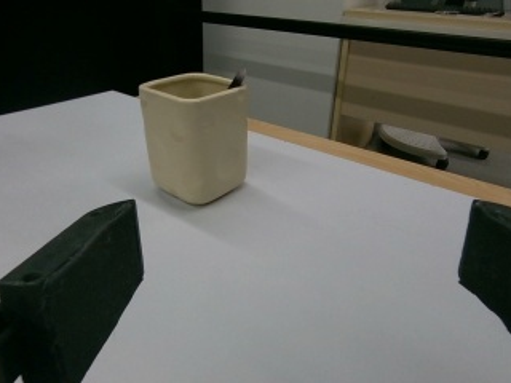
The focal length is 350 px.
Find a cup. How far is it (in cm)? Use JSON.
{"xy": [194, 109], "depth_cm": 28.3}
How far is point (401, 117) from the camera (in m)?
1.405
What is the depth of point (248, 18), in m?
1.227
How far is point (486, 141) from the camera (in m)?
1.263
